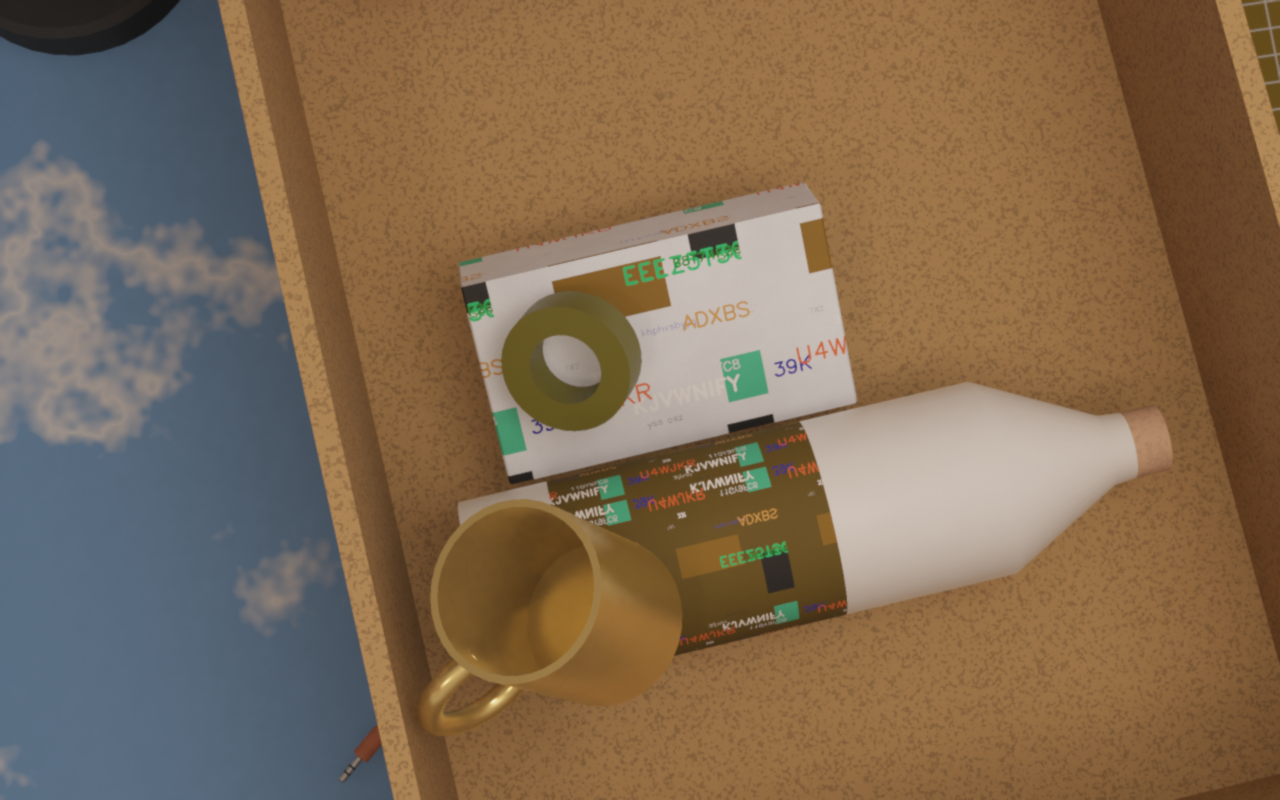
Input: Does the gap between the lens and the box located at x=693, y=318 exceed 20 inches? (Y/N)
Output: Y
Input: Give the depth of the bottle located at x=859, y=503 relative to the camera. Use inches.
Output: 37.8
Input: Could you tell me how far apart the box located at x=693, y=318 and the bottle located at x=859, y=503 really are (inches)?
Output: 4.4
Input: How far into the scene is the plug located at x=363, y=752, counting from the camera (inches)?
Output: 40.5
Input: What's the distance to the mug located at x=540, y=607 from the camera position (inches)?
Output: 37.3
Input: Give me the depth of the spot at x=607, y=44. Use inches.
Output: 42.5
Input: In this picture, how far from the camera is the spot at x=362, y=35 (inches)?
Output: 42.5
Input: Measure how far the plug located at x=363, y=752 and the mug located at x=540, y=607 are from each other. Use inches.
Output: 5.4
